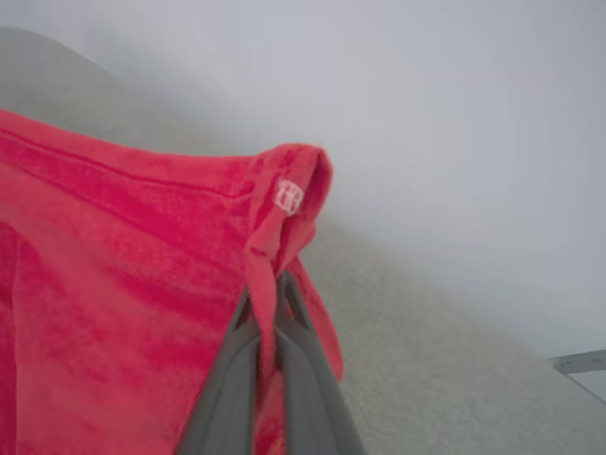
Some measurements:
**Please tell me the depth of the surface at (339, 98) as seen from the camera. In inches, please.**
Around 14.6 inches.

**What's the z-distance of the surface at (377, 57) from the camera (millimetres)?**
Around 318 millimetres.

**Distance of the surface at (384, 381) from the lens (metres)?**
Around 0.278 metres.

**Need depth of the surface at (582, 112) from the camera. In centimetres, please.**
Around 27.9 centimetres.

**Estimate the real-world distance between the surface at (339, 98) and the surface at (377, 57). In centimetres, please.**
Around 6.4 centimetres.

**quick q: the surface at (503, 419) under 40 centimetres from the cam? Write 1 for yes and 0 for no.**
1

